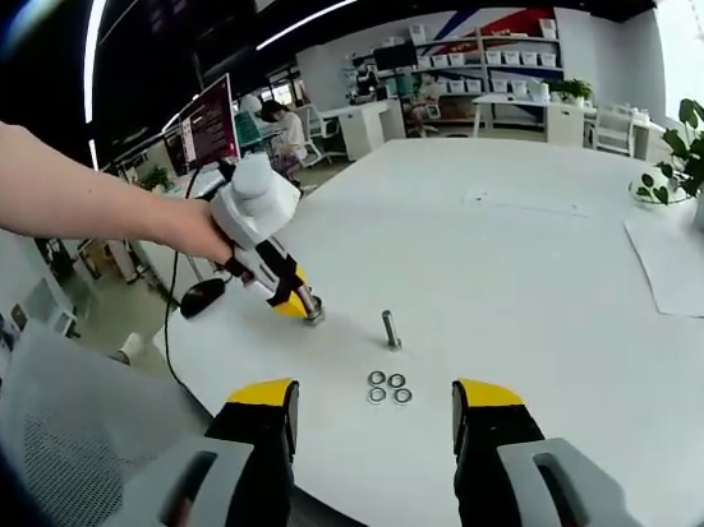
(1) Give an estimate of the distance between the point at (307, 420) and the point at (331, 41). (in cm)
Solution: 681.8
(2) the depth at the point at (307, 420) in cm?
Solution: 25.3
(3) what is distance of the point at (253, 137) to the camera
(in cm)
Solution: 189.9
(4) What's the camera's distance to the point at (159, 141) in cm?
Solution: 407.8
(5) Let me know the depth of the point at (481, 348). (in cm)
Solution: 26.6
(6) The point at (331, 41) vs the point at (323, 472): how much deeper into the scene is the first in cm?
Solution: 437.9
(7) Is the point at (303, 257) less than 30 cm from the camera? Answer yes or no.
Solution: no
